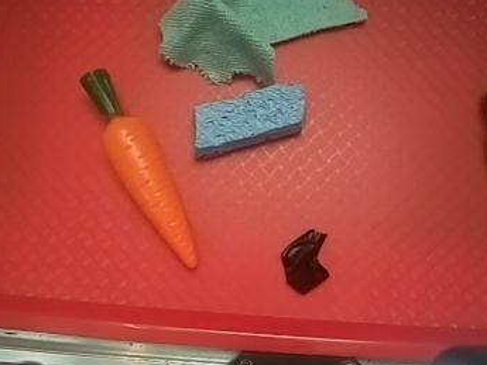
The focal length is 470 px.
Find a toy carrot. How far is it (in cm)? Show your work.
Pixel: (147, 174)
Opposite edges: (92, 71), (191, 267)
Apparent size = √((191 - 92)² + (267 - 71)²) = 220 px
True size ≈ 13.2 cm
Distance = focal length · true size / apparent size = 470 · 13.2 / 220 = 28.2 cm
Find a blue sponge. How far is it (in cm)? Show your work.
Pixel: (249, 120)
Opposite edges: (195, 134), (305, 104)
Apparent size = √((305 - 195)² + (134 - 104)²) = 114 px
True size ≈ 6.6 cm
Distance = focal length · true size / apparent size = 470 · 6.6 / 114 = 27.2 cm
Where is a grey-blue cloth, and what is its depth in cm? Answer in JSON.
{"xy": [256, 3], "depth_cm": 29.3}
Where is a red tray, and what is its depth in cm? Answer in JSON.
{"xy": [16, 296], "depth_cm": 28.2}
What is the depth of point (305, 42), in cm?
29.5
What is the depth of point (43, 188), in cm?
28.9
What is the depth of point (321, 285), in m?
0.282
